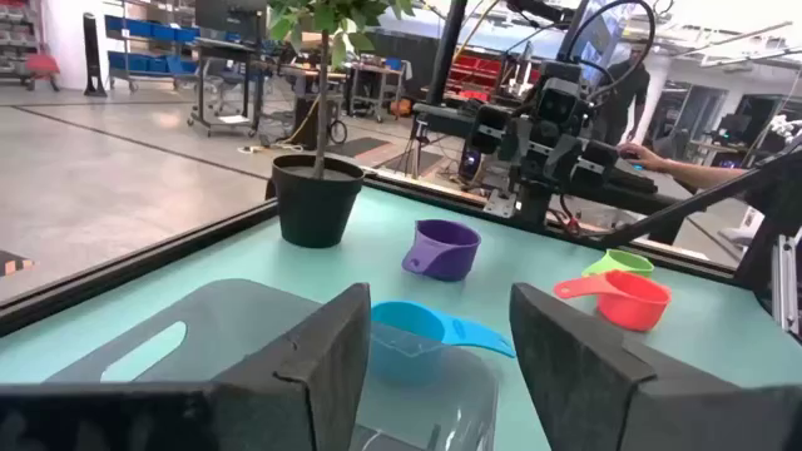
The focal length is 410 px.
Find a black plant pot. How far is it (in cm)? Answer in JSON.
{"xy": [316, 201], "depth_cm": 48.9}
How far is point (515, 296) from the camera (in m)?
0.101
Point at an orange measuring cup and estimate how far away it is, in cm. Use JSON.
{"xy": [633, 298], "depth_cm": 45.2}
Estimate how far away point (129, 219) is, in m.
2.370
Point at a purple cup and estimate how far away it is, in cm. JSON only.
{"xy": [441, 256], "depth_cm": 48.2}
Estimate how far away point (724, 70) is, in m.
4.104
